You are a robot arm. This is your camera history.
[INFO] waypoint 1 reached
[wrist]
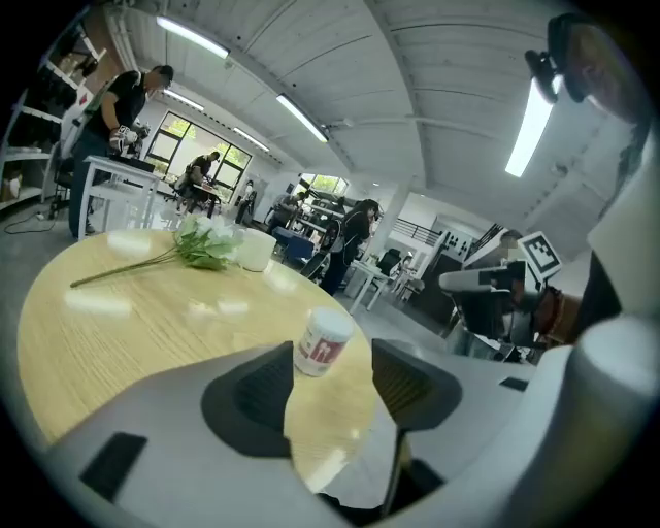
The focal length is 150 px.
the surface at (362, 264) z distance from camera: 2.50 m
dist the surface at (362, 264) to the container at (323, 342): 2.40 m
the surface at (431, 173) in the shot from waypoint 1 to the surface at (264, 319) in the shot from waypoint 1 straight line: 3.41 m
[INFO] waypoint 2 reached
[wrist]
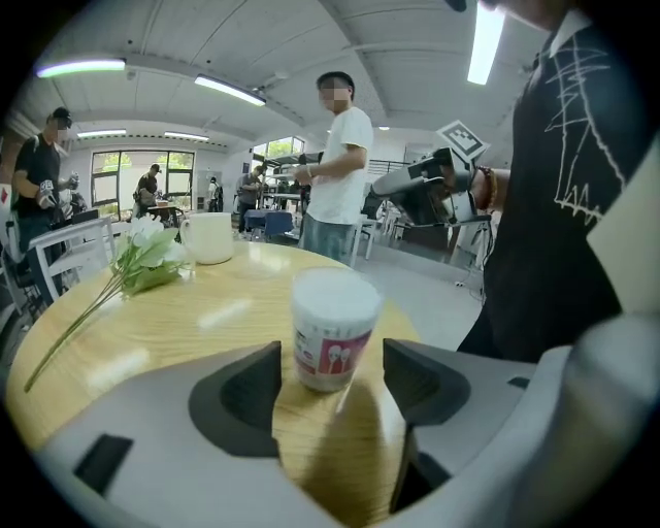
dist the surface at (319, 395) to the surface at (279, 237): 3.59 m
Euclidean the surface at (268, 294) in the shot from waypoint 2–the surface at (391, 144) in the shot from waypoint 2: 8.58 m
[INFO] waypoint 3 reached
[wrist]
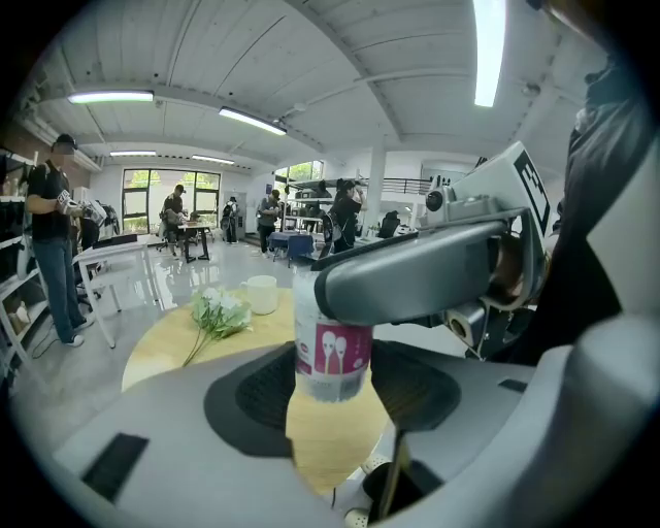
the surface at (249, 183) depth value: 5.04 m
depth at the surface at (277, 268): 2.97 m
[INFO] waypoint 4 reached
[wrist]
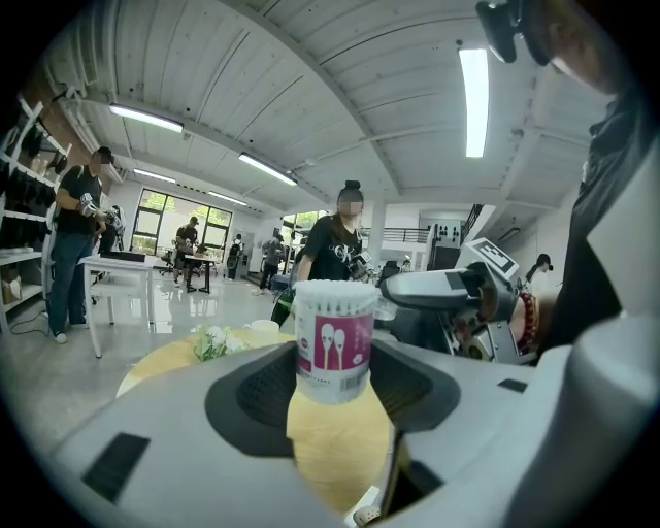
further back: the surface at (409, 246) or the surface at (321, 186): the surface at (409, 246)
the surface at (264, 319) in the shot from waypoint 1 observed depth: 0.23 m
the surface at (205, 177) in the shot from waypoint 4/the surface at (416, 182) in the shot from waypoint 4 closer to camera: the surface at (416, 182) in the shot from waypoint 4
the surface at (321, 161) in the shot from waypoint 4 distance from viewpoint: 2.52 m
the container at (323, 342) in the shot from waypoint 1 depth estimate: 0.16 m
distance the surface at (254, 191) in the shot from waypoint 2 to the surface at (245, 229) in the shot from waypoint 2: 0.92 m
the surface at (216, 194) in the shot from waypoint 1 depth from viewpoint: 2.61 m
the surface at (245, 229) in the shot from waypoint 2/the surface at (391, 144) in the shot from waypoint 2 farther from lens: the surface at (391, 144) in the shot from waypoint 2
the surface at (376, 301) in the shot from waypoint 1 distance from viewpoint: 3.24 m
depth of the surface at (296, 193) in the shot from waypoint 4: 4.03 m
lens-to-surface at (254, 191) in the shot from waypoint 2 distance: 3.00 m
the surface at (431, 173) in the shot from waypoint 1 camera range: 2.36 m
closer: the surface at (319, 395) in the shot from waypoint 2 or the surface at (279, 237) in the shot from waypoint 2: the surface at (319, 395) in the shot from waypoint 2
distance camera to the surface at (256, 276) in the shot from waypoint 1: 0.35 m
